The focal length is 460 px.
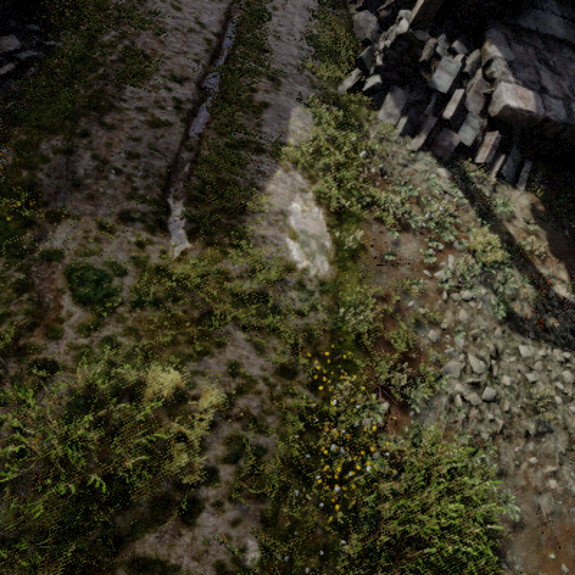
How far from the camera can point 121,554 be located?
4.16 meters

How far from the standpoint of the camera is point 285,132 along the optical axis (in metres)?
6.92

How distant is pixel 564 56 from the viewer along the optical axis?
28.7 feet

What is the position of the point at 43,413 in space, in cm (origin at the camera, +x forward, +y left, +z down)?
(439, 221, 113)

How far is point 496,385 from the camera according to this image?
20.1 feet

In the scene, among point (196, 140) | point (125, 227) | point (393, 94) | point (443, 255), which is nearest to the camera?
point (125, 227)

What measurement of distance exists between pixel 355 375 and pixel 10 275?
154 inches

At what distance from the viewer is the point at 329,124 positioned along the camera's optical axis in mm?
7330

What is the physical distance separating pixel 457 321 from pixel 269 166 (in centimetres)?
348

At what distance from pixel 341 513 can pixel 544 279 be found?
16.7 ft

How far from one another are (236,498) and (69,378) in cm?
196

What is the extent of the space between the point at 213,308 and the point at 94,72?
12.6 ft

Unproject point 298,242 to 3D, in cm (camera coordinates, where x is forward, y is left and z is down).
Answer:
(611, -16, -62)

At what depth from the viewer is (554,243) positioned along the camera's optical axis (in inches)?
308

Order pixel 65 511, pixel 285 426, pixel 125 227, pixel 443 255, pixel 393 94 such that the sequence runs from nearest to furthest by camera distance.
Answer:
pixel 65 511
pixel 285 426
pixel 125 227
pixel 443 255
pixel 393 94

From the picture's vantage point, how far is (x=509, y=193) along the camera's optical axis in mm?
8060

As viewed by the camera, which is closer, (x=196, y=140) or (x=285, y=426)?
(x=285, y=426)

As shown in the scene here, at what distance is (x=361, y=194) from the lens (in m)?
6.95

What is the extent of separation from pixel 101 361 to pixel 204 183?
2.74 m

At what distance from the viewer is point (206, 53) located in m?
7.22

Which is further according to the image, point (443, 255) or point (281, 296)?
point (443, 255)

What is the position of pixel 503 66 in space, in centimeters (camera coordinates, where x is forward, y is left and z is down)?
(802, -397, -405)
